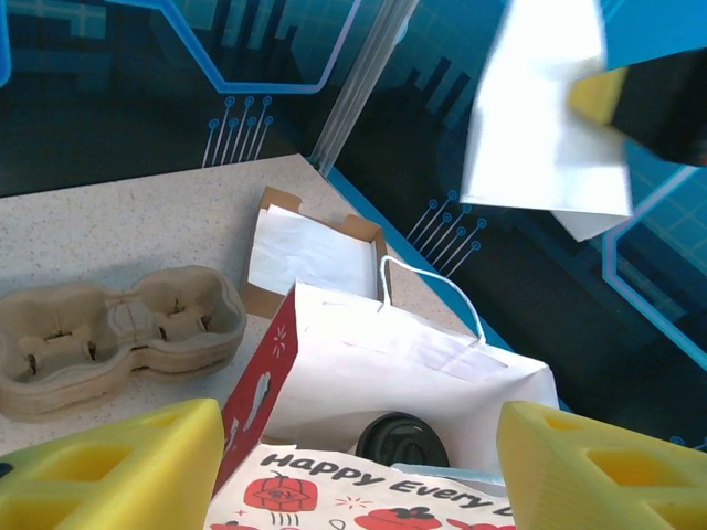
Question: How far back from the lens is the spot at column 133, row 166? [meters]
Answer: Around 0.619 meters

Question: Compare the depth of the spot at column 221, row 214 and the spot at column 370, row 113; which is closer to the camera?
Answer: The spot at column 221, row 214

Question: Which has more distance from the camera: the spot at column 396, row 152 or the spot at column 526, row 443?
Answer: The spot at column 396, row 152

